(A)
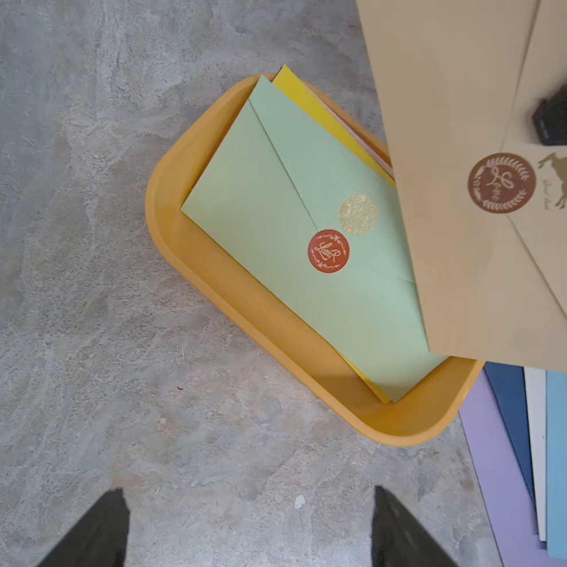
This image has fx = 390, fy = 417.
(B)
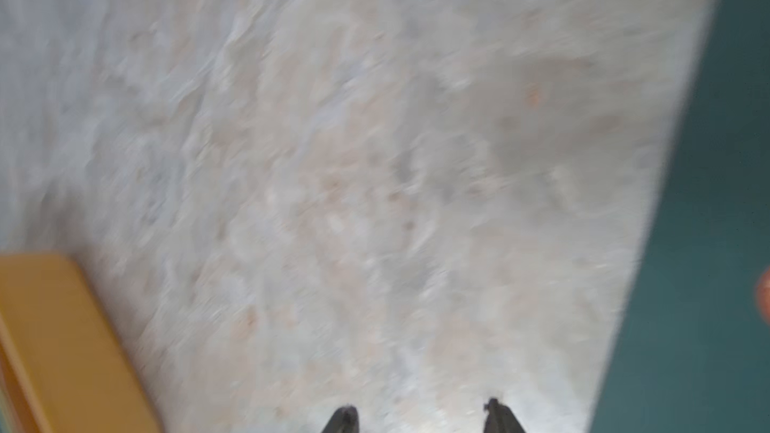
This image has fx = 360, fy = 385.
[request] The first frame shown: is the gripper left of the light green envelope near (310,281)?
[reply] Yes.
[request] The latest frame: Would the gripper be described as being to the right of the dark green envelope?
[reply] No.
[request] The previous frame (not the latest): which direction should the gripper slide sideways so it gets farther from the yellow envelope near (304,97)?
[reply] Left.
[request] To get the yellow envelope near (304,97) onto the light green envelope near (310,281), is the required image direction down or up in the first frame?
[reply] Down.
